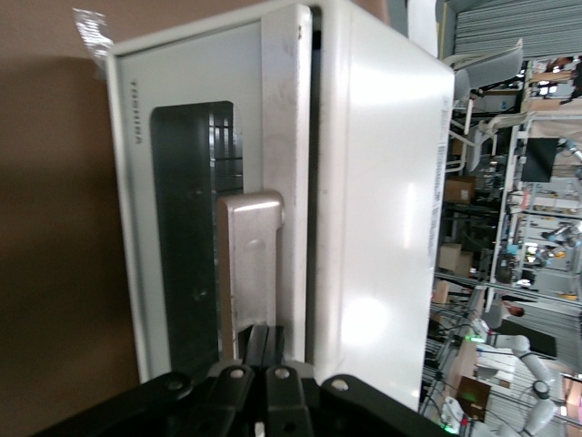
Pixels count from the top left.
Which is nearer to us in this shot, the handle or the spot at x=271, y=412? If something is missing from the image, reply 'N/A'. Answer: spot at x=271, y=412
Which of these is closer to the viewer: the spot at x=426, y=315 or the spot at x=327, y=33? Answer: spot at x=327, y=33
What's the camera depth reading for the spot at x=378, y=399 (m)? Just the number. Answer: 0.095
